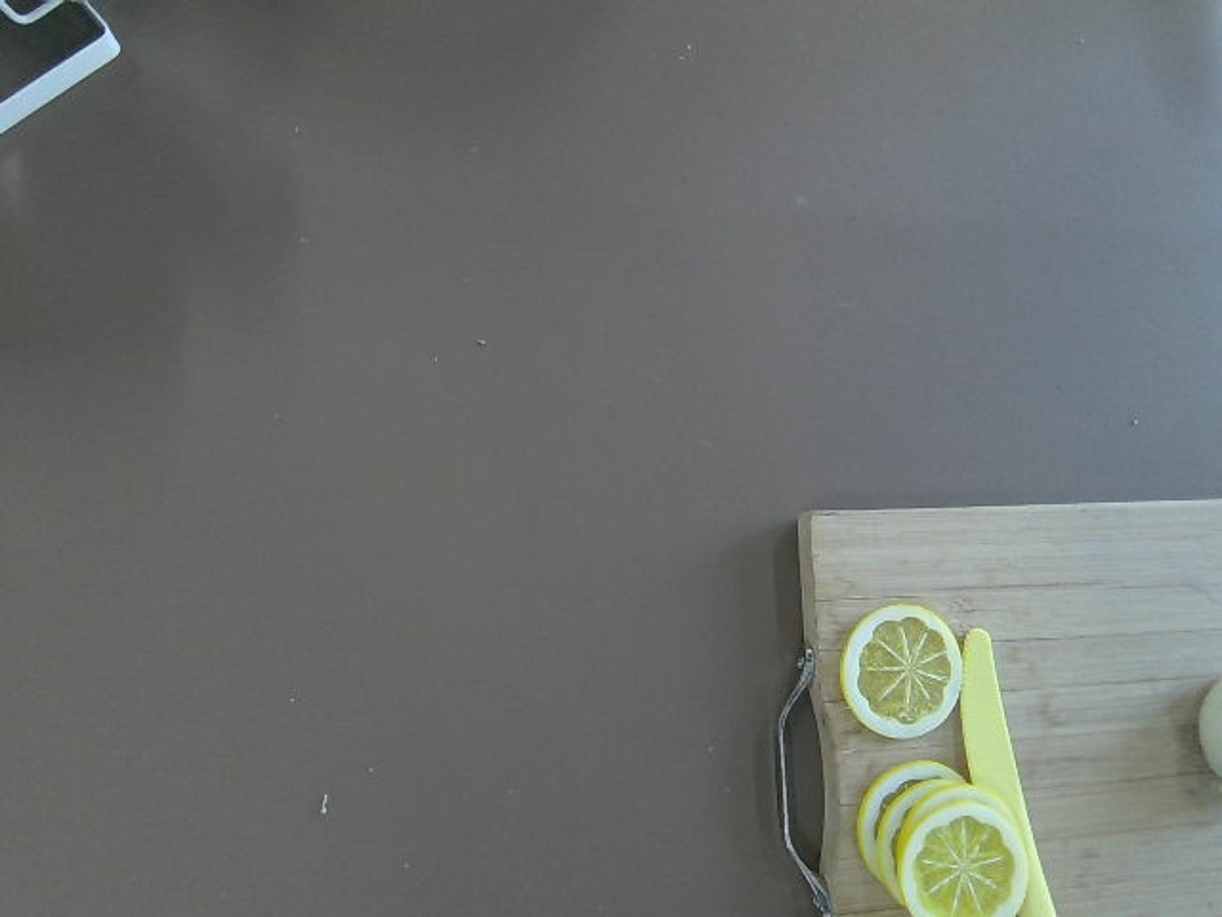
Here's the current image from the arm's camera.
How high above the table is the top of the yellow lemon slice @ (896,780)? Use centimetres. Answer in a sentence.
It reaches 2.4 cm.
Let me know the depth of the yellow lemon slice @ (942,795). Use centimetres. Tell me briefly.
About 37.8 cm from the camera.
